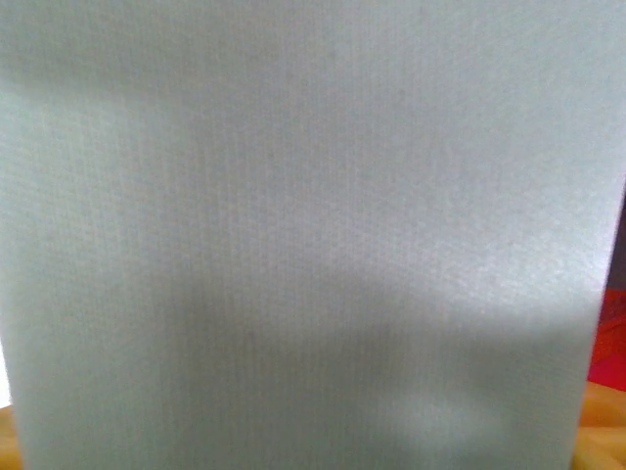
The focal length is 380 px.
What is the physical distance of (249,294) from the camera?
0.051 metres

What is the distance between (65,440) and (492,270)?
6.4 cm

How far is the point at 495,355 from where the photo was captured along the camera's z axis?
55 millimetres

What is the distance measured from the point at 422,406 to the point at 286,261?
0.030 m

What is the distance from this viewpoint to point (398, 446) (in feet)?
0.186

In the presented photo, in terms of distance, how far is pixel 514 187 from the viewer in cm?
5.1

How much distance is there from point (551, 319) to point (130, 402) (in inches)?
2.40

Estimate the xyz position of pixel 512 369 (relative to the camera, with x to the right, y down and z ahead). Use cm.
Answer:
(2.9, 2.0, 5.5)

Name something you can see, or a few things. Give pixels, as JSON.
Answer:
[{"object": "book", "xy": [313, 236]}]

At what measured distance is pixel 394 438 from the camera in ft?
0.185

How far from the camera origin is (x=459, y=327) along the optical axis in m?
0.054

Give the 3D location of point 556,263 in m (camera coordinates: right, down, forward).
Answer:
(0.034, 0.004, 0.053)

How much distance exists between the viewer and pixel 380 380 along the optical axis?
5.4 centimetres

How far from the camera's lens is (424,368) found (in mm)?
55
